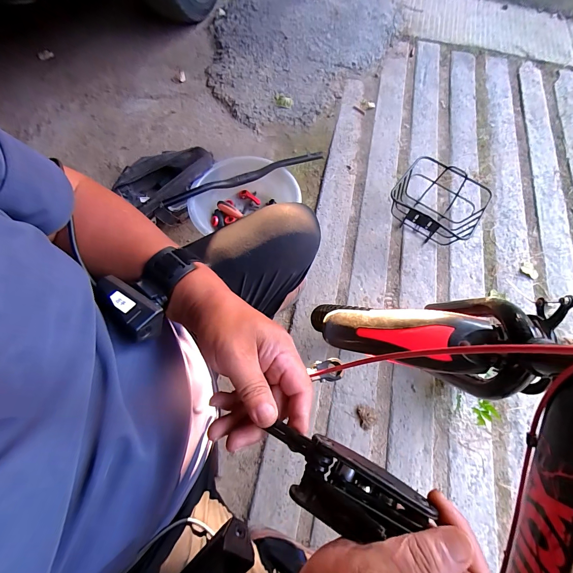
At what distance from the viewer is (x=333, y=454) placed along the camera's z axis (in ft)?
0.675

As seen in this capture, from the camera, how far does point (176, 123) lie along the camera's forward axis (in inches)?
47.44

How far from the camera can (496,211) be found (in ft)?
3.412

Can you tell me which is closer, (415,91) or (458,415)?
(458,415)

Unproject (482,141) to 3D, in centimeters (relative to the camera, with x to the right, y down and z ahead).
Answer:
(75.3, -55.4, 115.3)

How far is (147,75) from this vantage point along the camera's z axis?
1.299m

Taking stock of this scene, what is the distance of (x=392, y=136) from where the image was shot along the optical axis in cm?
116.9

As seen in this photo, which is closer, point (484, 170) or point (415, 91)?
point (484, 170)

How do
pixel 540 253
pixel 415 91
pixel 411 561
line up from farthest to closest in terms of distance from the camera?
pixel 415 91 > pixel 540 253 > pixel 411 561

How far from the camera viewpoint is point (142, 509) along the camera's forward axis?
25.6 cm

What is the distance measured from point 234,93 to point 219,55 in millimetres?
279

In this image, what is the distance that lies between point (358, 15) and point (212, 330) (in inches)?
66.90

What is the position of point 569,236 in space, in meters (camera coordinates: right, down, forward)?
(0.947, -0.166, 1.008)

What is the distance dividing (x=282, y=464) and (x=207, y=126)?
122.8 centimetres

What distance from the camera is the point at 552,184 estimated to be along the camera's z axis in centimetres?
108.9

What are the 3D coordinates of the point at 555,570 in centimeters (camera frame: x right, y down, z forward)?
(25.0, 26.4, 28.0)

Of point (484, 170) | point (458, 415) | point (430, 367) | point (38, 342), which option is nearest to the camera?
point (38, 342)

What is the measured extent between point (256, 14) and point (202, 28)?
281 millimetres

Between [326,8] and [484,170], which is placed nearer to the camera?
[484,170]

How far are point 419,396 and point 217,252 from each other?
0.684 m

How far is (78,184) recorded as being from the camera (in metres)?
0.309

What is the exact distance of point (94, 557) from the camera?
0.225 m

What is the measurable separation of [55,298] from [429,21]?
186.8cm
